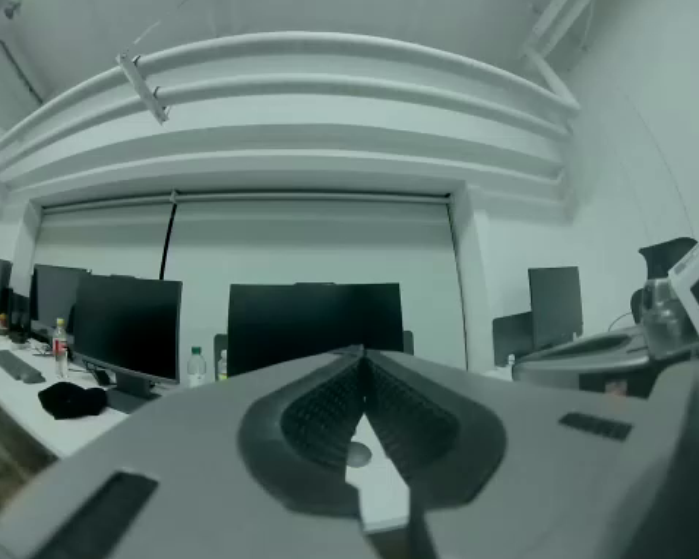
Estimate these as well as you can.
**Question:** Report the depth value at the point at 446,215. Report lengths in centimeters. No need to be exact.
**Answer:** Around 128 cm

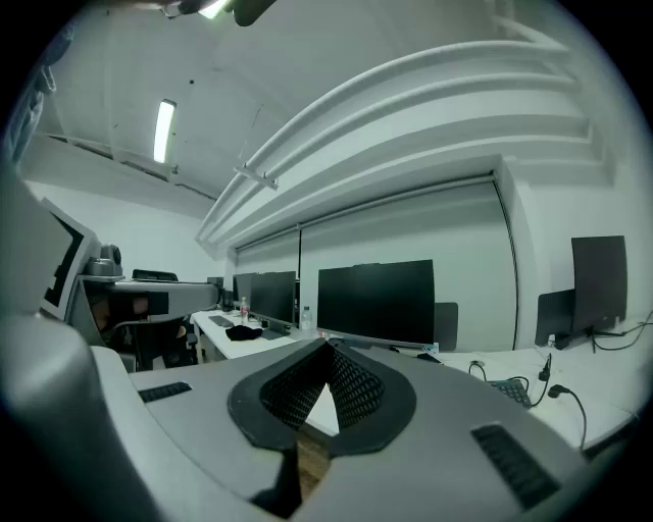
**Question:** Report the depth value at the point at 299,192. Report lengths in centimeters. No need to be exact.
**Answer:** Around 137 cm

